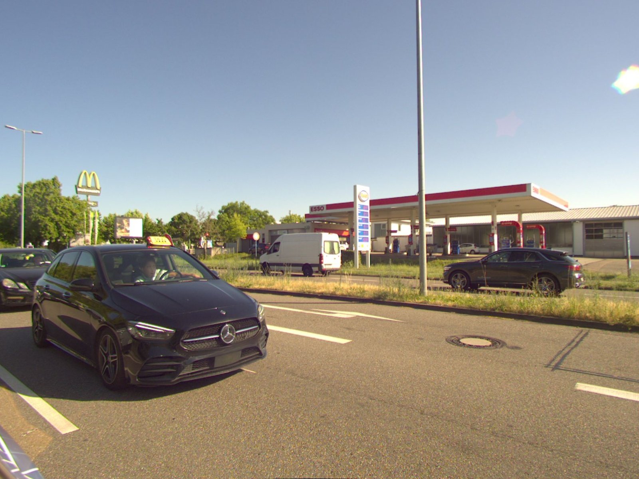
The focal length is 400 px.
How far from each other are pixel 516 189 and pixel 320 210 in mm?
20378

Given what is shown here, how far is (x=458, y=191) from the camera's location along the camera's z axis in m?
34.6

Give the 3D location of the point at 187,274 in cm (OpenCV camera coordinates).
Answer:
(-200, 52, 601)

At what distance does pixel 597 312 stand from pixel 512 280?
692cm

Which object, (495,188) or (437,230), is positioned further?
(437,230)

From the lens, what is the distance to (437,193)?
35855mm

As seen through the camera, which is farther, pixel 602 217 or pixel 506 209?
pixel 602 217

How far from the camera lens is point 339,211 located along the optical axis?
43.1 m

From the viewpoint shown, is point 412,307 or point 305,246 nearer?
point 412,307

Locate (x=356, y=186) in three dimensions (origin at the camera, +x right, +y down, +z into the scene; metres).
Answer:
(2.87, -4.02, 31.19)

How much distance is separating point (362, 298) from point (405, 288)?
1196 mm

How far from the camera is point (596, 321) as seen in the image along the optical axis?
7027 mm

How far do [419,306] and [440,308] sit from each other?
49 cm

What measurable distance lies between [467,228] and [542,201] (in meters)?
21.7

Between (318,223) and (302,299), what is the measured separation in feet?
152

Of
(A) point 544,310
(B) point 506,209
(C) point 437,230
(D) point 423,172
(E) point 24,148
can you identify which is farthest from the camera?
(C) point 437,230

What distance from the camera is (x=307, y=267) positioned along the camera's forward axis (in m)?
23.8

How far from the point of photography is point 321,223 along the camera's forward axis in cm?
5772

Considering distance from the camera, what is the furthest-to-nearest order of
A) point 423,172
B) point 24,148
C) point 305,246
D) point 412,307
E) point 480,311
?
point 24,148
point 305,246
point 423,172
point 412,307
point 480,311

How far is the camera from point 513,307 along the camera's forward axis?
816 centimetres

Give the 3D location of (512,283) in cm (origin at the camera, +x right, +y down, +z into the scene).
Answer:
(674, 149, 1403)

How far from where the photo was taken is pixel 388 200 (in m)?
39.1

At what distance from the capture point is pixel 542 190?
33749 mm
